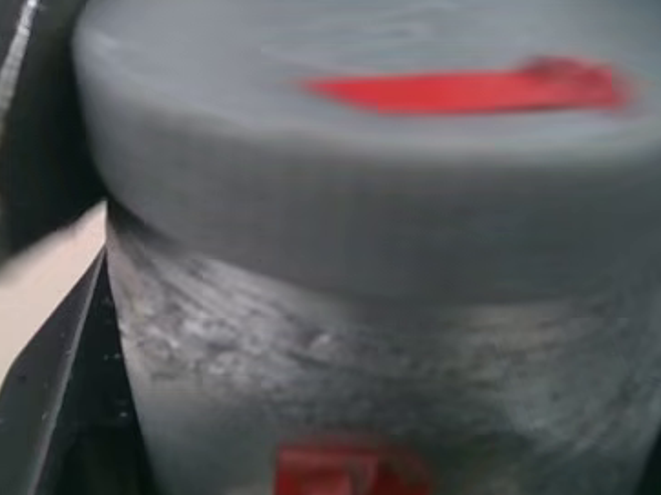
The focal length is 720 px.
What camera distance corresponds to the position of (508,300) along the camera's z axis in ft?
0.18

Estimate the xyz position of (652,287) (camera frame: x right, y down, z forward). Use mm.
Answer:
(25, 3, 60)

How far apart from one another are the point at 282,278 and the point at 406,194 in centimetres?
1.1

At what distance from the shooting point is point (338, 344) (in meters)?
0.05

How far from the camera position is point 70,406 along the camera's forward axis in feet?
0.20

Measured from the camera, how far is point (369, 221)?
2.00 inches

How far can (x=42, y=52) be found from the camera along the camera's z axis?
0.171 ft

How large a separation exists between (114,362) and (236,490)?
16 millimetres

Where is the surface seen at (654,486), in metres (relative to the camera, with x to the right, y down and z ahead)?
(0.029, 0.021, 0.070)

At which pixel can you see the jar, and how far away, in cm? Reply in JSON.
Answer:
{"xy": [400, 400], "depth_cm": 5.6}

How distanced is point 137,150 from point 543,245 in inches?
1.17

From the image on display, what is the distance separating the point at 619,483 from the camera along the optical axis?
67 millimetres

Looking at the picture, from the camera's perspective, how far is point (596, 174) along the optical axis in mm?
51

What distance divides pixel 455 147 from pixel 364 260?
0.40 inches

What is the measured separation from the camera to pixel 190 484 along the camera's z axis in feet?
0.21
